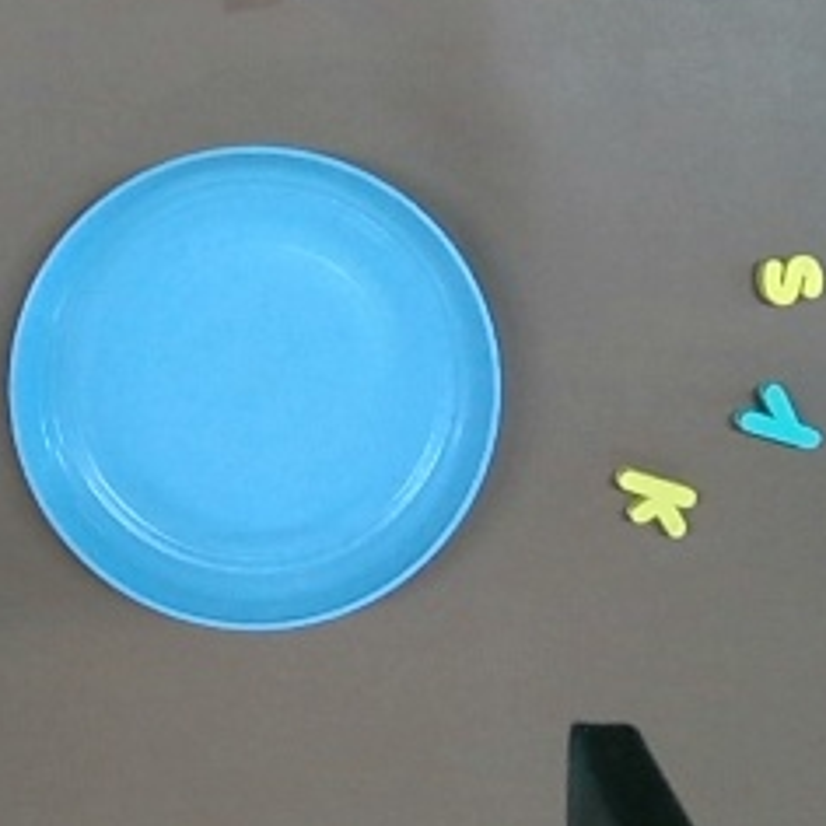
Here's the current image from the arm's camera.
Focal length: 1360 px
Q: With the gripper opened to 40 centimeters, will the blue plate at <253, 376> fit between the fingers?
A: yes
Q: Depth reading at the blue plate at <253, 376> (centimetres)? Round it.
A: 56
